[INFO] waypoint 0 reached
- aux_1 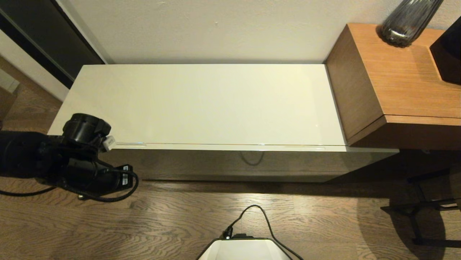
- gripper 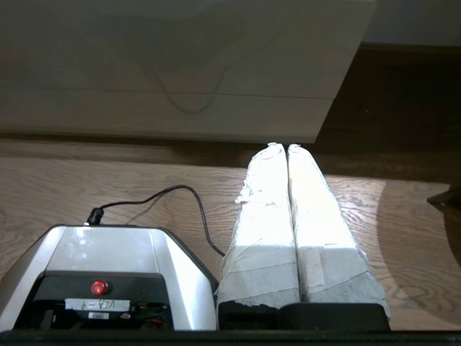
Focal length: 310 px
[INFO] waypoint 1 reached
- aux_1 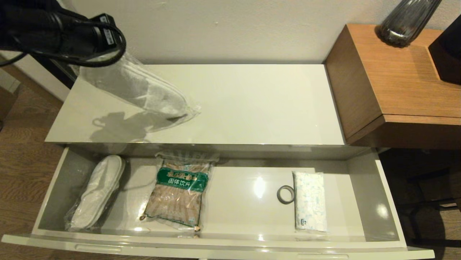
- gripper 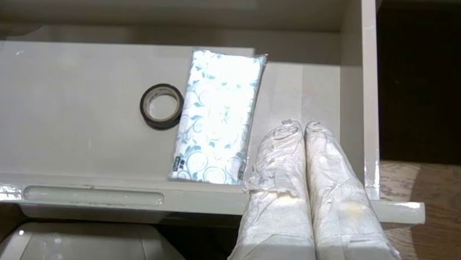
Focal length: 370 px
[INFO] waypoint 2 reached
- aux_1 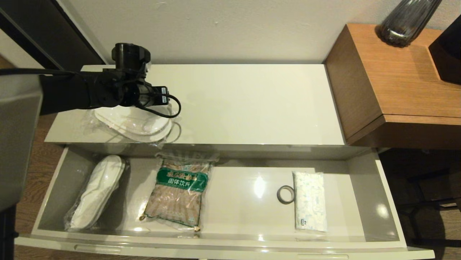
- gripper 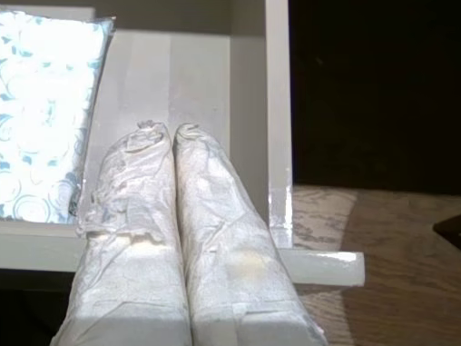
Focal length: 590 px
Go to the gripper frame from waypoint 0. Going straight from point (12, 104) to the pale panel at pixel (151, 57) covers 0.43 meters.
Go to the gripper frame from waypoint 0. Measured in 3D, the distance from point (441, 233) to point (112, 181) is 0.97 meters.
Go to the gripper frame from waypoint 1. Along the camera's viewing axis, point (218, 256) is 0.86 meters out.
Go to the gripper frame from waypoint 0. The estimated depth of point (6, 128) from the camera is 0.93 meters.
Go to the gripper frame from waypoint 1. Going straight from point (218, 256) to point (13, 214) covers 0.52 meters.
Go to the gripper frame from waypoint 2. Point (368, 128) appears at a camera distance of 1.00 meters.
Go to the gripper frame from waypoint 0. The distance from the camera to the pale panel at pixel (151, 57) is 0.55 meters.
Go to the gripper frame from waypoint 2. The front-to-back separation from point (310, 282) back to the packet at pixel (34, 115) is 0.16 meters.
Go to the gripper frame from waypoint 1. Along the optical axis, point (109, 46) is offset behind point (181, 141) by 0.09 meters.
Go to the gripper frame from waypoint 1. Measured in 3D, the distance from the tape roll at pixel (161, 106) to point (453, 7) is 0.87 meters.
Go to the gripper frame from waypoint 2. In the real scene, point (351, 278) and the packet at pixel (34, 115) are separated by 0.30 meters, point to point.
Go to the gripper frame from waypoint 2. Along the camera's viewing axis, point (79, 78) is 0.51 meters out.
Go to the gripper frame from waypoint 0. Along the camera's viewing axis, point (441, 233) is 0.82 meters out.
